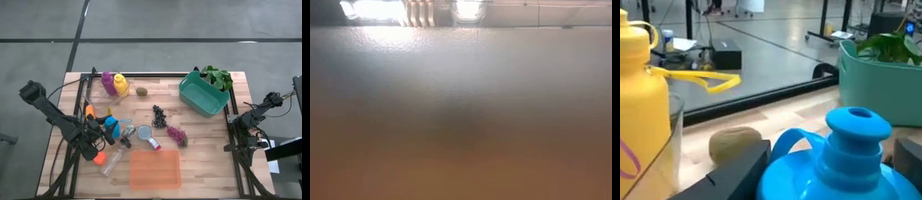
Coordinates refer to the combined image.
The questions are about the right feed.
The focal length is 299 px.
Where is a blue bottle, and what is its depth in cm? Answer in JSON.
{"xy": [846, 196], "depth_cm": 7.1}
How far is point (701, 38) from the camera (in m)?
3.940
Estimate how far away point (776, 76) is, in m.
3.267
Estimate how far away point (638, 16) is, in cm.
381.3
